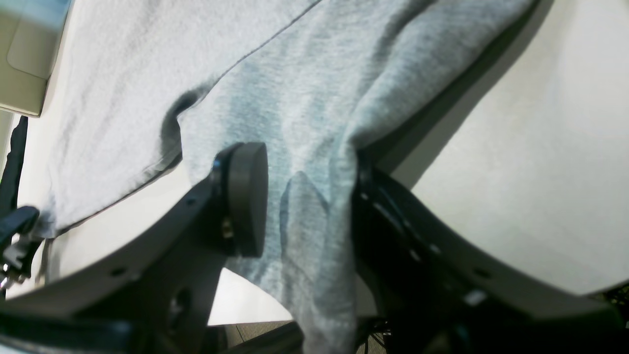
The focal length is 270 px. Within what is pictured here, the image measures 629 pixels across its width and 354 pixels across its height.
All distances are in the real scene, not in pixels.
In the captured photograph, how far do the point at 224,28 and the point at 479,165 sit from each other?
0.599ft

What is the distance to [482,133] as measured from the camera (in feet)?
0.300

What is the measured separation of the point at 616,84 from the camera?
0.242 feet

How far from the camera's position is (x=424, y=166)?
0.327 ft

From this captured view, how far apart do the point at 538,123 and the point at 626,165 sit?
23 millimetres

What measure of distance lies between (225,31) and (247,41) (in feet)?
0.092

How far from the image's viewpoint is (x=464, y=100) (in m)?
0.092

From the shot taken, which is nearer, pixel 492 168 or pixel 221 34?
pixel 492 168

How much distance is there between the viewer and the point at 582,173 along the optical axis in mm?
76

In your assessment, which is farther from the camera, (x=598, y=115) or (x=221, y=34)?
(x=221, y=34)

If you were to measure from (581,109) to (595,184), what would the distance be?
22 mm

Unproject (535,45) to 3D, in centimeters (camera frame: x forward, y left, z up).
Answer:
(8.6, -7.2, 4.3)

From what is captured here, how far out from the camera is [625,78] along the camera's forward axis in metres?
0.073

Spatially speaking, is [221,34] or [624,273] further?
[221,34]

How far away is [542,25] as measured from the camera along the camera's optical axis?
8.6 cm

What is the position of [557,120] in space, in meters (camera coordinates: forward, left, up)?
(0.081, -0.074, 0.017)

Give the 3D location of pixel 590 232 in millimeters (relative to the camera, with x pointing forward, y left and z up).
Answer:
(74, -77, -15)

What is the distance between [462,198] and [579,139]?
0.116 ft

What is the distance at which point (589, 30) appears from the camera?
7.8cm

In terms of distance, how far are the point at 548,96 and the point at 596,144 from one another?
0.062 feet

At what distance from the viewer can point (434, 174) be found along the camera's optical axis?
99mm
